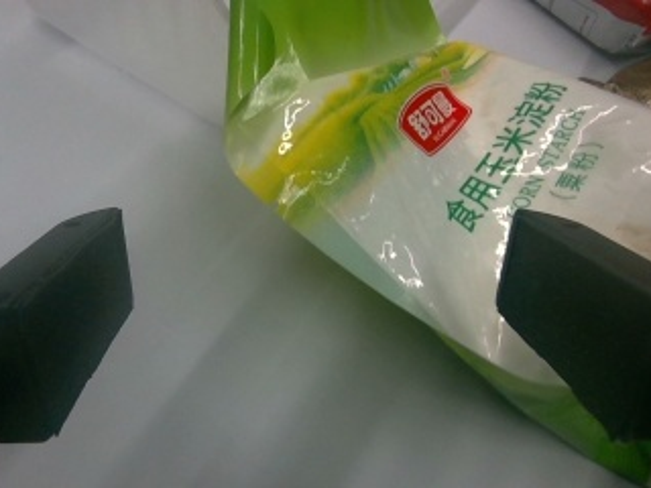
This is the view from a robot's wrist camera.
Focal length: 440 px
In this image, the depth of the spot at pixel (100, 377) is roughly 4.6 inches.
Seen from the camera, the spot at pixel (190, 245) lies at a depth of 5.7 inches.
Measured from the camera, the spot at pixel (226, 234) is 5.9 inches away.
